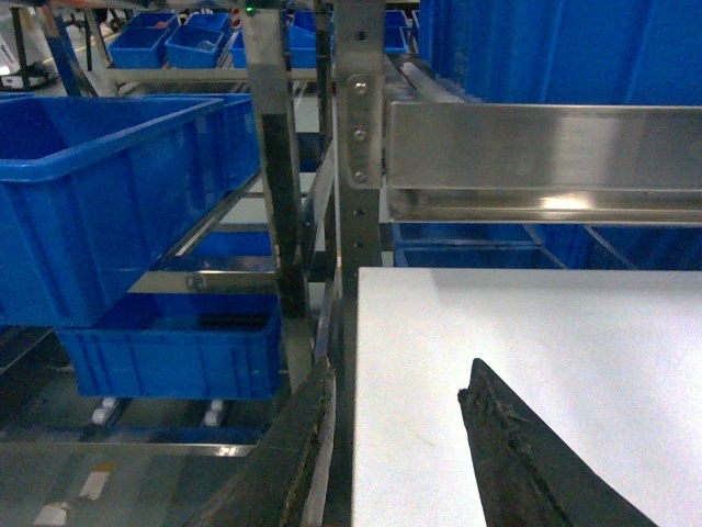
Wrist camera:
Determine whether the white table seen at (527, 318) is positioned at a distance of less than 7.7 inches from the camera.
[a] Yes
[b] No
[b]
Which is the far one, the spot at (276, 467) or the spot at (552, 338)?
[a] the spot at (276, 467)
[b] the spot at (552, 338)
[b]
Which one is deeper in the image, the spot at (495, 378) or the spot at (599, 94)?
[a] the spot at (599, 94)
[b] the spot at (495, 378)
[a]
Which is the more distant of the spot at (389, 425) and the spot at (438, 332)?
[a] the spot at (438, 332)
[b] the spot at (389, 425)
[a]
